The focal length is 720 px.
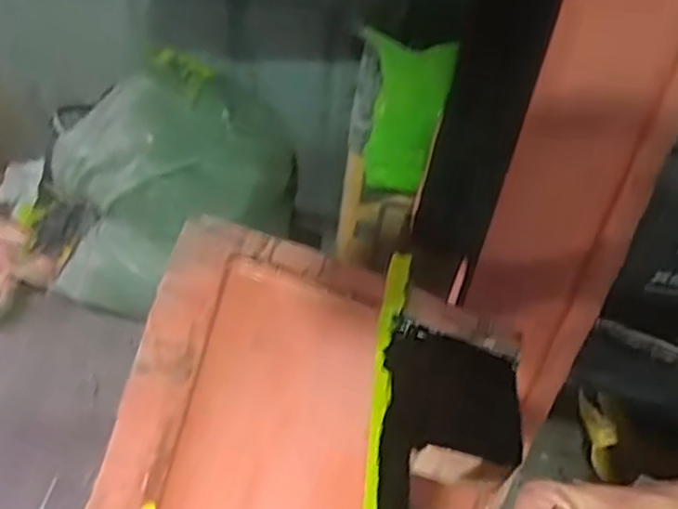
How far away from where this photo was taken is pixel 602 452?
1.35 metres

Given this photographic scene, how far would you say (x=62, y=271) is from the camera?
161.4cm

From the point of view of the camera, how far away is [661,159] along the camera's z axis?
94.4 centimetres

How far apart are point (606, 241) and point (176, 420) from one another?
2.455 ft

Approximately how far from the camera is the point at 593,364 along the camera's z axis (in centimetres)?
114.4

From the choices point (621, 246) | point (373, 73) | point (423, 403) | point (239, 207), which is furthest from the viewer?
point (239, 207)

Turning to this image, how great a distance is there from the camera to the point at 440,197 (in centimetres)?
135.0

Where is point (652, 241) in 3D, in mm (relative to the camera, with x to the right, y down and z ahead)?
(522, -21, 1204)

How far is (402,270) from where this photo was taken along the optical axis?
631mm

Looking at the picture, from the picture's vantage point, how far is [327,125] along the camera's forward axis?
5.168 ft

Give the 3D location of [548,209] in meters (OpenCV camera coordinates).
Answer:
(0.365, -0.079, 1.263)

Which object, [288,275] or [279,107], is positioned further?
[279,107]

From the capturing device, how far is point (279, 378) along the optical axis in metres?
0.54

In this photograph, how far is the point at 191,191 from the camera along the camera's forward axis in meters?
1.33

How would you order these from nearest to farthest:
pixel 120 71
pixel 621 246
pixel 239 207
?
pixel 621 246
pixel 239 207
pixel 120 71

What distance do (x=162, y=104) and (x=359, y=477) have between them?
3.194 feet

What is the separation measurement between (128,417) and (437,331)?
25.2 centimetres

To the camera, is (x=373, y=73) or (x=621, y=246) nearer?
(x=621, y=246)

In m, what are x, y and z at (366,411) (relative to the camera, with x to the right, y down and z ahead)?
(0.020, 0.117, 0.541)

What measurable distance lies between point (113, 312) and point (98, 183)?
13.64 inches

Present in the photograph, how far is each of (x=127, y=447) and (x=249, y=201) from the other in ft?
3.15

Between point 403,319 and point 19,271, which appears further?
point 19,271

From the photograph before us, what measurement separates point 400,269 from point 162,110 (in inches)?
32.46
